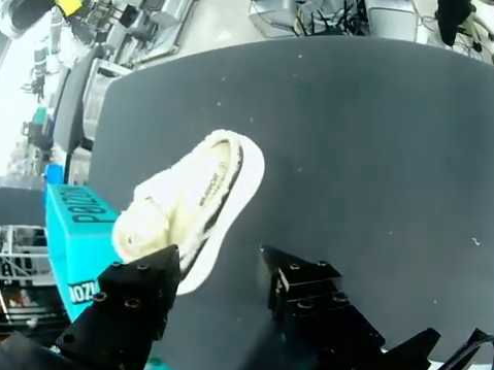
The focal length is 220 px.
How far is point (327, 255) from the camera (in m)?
0.198
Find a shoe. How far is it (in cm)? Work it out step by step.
Pixel: (220, 164)
Endpoints: (149, 178), (230, 225)
Span in pixels = √((230 - 149)² + (225 - 178)²) = 94 px
True span ≈ 11.9 cm
Depth = focal length × true span / span in pixels = 220 × 11.9 / 94 = 27.9 cm
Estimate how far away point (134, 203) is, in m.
0.239
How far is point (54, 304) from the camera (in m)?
2.454
